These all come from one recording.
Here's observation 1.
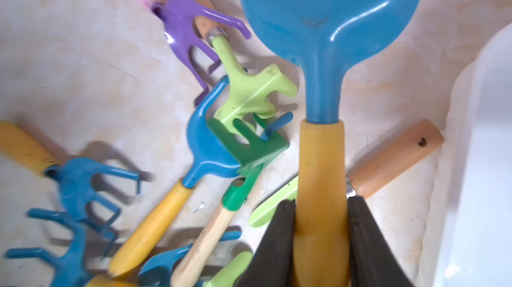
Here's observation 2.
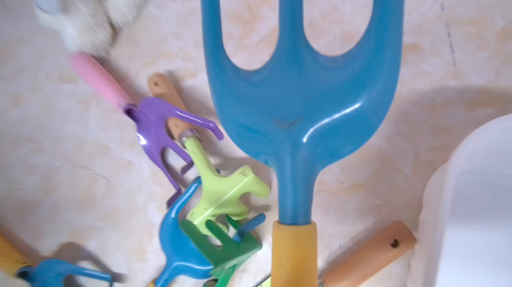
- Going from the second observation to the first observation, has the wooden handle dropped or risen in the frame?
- risen
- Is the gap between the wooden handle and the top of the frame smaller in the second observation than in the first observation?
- no
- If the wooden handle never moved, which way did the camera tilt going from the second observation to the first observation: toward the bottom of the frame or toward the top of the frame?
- toward the bottom of the frame
